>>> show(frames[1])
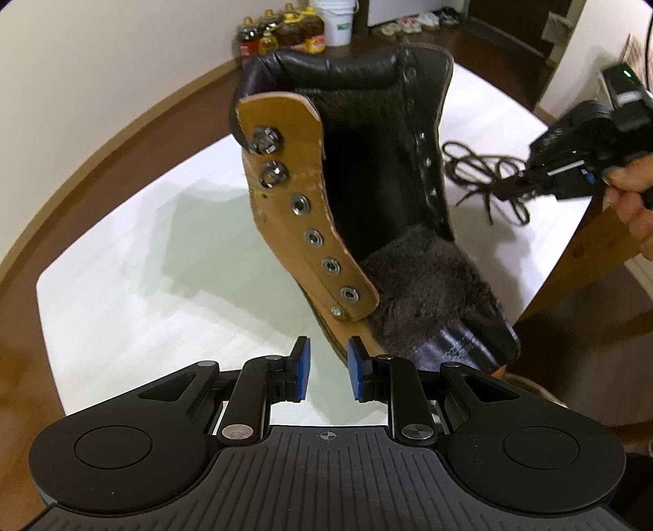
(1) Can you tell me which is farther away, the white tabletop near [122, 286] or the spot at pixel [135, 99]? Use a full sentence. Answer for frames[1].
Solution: When the white tabletop near [122, 286] and the spot at pixel [135, 99] are compared by camera distance, the farther is the spot at pixel [135, 99].
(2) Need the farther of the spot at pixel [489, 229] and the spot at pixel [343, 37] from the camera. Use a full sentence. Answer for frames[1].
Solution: Of the spot at pixel [489, 229] and the spot at pixel [343, 37], the one sitting further away is the spot at pixel [343, 37].
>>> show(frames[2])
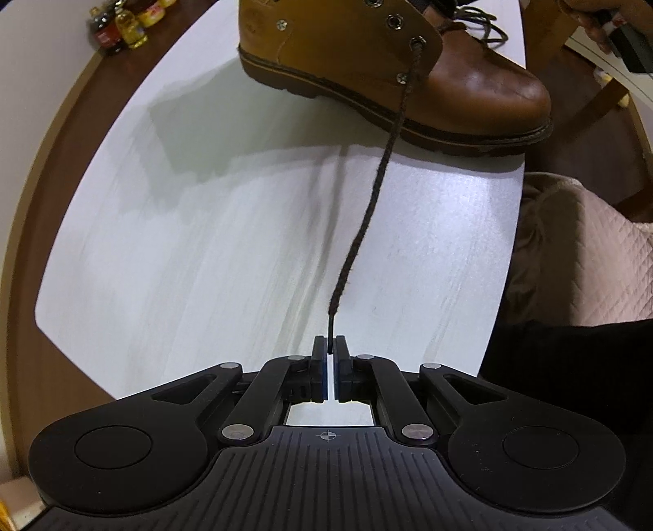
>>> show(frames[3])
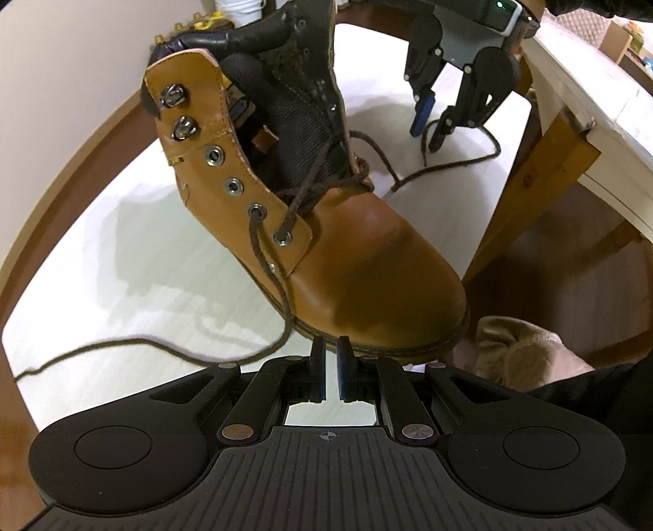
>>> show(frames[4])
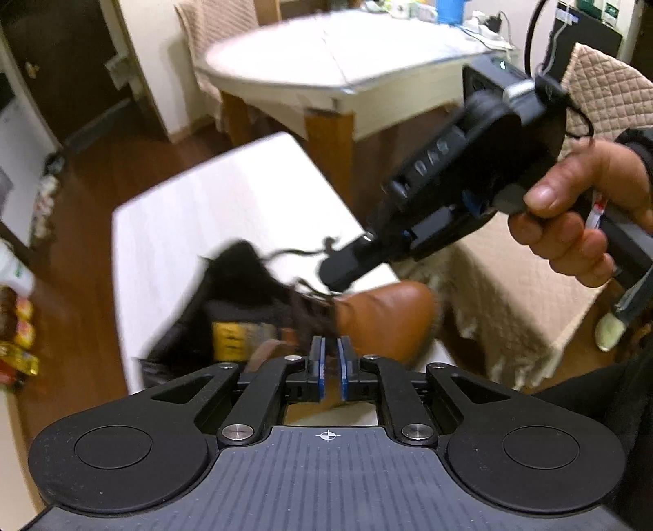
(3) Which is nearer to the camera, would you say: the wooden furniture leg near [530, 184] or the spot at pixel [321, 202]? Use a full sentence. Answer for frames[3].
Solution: Comparing how far the wooden furniture leg near [530, 184] and the spot at pixel [321, 202] are from the camera, the nearer is the spot at pixel [321, 202].
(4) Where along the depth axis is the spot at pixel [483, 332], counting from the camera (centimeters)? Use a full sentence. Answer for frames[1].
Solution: The range from the camera to the spot at pixel [483, 332] is 17.6cm.
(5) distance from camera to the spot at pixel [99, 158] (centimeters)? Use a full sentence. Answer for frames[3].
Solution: The z-distance from the camera to the spot at pixel [99, 158] is 120.0cm.
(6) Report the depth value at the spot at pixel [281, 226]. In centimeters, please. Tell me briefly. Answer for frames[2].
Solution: The depth at the spot at pixel [281, 226] is 21.1cm.
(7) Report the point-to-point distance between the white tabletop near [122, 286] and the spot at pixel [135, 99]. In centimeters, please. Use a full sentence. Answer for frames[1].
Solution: The segment joining the white tabletop near [122, 286] and the spot at pixel [135, 99] has a length of 160.2cm.
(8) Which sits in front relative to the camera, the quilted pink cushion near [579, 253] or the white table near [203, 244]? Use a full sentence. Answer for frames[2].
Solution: Between the quilted pink cushion near [579, 253] and the white table near [203, 244], the lens is nearest to the white table.
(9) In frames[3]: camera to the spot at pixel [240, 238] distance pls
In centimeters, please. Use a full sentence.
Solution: The spot at pixel [240, 238] appears at a camera distance of 18.7cm.
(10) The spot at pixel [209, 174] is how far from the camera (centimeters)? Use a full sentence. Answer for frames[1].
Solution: The image puts the spot at pixel [209, 174] at a depth of 33.3cm.
